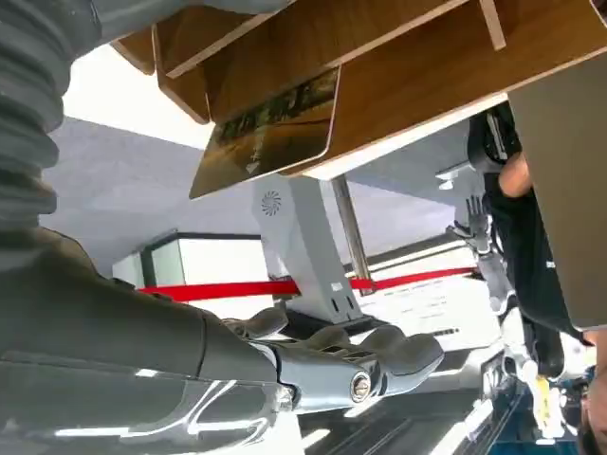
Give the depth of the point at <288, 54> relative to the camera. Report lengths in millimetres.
roughly 144 mm
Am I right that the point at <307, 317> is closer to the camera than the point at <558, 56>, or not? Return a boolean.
false
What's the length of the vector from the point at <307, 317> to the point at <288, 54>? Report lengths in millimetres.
roughly 1298 mm
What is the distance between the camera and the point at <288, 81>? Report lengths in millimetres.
roughly 141 mm
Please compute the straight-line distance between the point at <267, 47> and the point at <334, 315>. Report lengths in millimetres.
roughly 1266 mm
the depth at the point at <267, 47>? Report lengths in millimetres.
roughly 150 mm
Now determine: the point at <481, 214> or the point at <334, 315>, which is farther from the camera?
the point at <481, 214>
